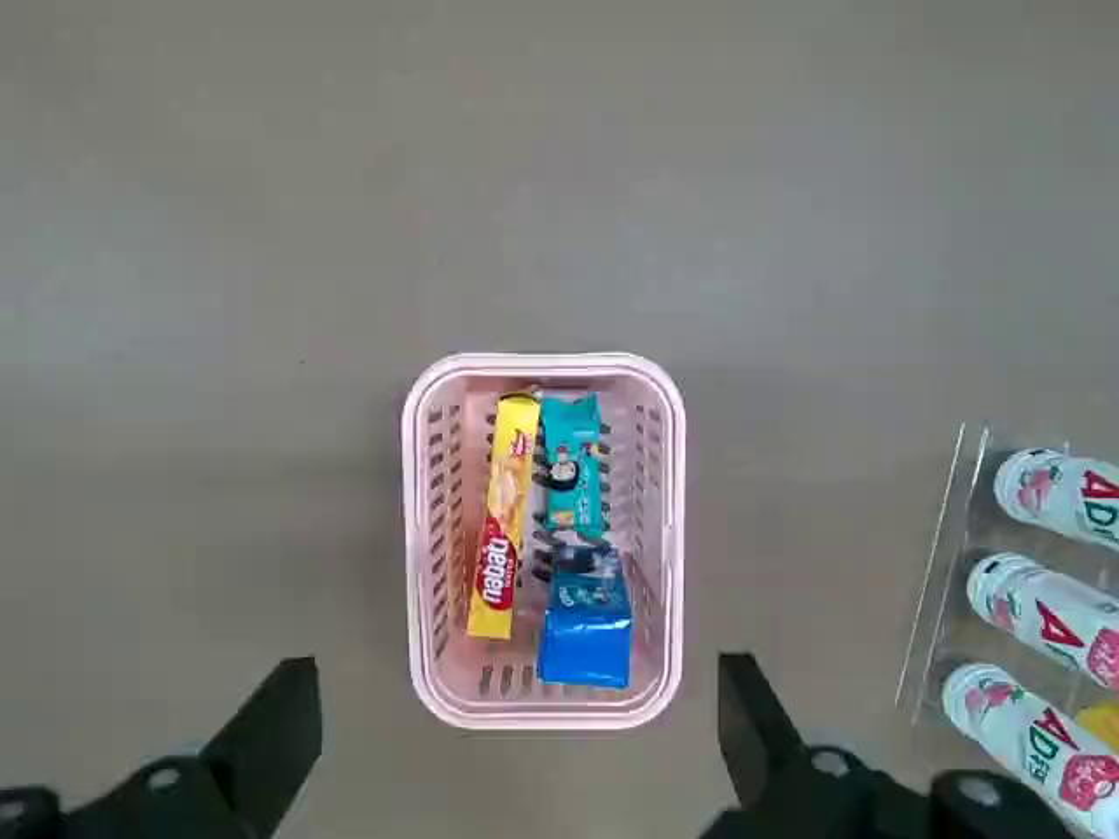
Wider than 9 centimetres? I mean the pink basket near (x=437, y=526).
Yes.
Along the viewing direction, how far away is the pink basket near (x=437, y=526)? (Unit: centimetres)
52.9 centimetres, roughly.
